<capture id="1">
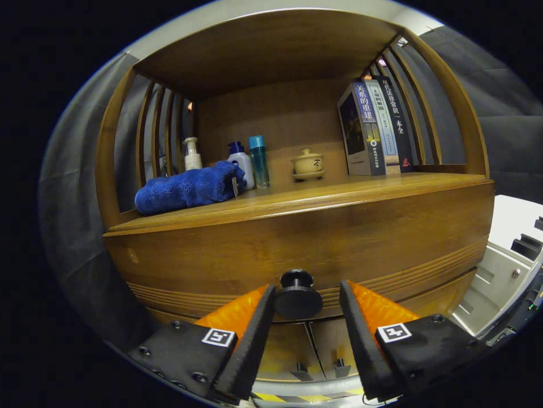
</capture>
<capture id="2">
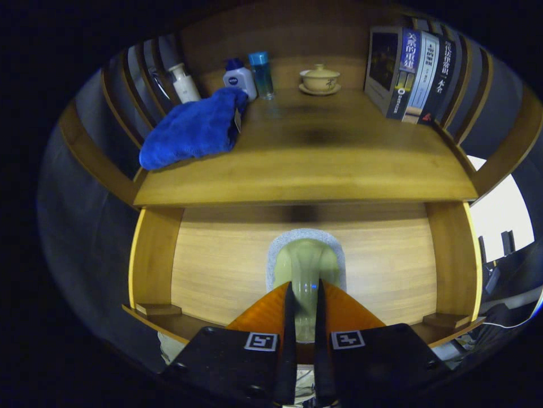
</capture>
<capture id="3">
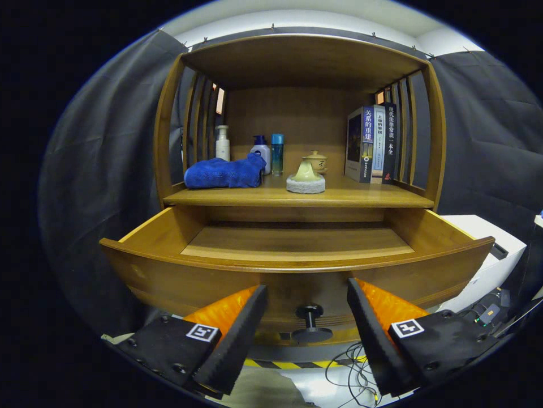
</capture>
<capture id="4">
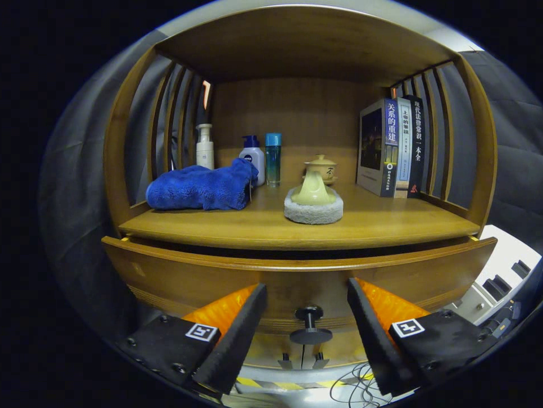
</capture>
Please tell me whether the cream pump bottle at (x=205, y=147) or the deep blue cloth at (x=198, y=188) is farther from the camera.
The cream pump bottle
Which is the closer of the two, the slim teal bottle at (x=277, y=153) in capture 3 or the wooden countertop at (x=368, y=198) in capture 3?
The wooden countertop
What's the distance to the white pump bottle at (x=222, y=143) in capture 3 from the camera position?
551 millimetres
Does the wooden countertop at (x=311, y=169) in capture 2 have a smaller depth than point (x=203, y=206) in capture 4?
Yes
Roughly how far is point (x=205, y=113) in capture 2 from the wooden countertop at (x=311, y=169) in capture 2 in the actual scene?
193 millimetres
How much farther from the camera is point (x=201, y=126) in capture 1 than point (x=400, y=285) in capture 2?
302 millimetres
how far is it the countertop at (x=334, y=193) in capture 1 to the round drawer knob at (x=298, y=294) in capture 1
105 millimetres
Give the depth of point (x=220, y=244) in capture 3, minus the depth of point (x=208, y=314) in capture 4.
313 millimetres
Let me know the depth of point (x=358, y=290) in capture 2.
241 millimetres
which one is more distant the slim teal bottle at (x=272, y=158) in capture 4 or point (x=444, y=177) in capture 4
The slim teal bottle at (x=272, y=158) in capture 4
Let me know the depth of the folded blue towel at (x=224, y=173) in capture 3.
377 millimetres
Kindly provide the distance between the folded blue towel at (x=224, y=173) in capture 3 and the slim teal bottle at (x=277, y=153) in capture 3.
241 millimetres
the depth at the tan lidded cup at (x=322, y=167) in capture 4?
419 millimetres
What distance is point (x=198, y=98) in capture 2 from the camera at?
344 millimetres
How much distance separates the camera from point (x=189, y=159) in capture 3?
433 millimetres
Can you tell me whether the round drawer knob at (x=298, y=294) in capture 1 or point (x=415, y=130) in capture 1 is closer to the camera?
The round drawer knob at (x=298, y=294) in capture 1
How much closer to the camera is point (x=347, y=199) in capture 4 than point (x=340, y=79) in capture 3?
117 millimetres
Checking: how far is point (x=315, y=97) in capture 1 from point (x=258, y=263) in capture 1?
550 millimetres
